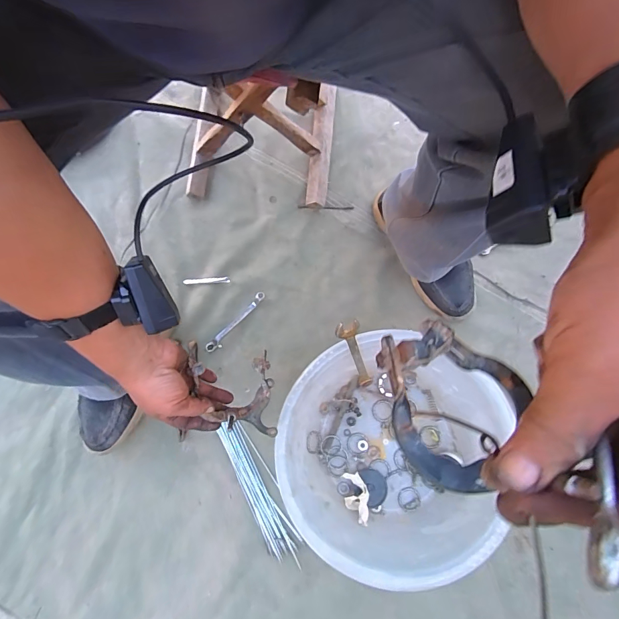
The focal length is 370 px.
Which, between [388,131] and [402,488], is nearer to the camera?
[402,488]

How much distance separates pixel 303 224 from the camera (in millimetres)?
715

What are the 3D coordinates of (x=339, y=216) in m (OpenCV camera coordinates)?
(0.057, -0.178, 0.718)

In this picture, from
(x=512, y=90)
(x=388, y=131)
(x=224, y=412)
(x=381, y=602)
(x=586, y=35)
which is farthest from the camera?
(x=388, y=131)

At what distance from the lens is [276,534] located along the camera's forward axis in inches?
23.42

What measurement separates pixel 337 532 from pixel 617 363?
0.515m

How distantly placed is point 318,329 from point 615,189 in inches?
21.70

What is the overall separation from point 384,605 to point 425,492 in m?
0.180

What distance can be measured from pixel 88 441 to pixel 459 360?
59.2 cm

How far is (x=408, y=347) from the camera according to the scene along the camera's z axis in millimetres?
203

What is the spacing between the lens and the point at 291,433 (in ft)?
1.796

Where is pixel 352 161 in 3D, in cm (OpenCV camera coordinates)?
(8.4, -28.8, 72.7)

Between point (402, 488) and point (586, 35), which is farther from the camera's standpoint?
point (402, 488)

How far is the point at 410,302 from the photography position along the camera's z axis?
668 millimetres

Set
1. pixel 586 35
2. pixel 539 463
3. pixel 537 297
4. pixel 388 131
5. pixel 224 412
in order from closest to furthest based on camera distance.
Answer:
1. pixel 539 463
2. pixel 586 35
3. pixel 224 412
4. pixel 537 297
5. pixel 388 131

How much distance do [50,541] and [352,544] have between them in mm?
485

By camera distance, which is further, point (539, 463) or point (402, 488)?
point (402, 488)

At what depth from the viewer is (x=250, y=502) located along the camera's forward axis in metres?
0.609

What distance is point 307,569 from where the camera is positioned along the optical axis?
587mm

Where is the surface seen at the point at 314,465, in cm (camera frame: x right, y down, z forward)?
(0.8, 25.4, 60.9)

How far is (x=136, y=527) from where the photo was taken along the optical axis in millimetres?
616

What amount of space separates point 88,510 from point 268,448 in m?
0.312

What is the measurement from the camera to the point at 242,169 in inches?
28.90
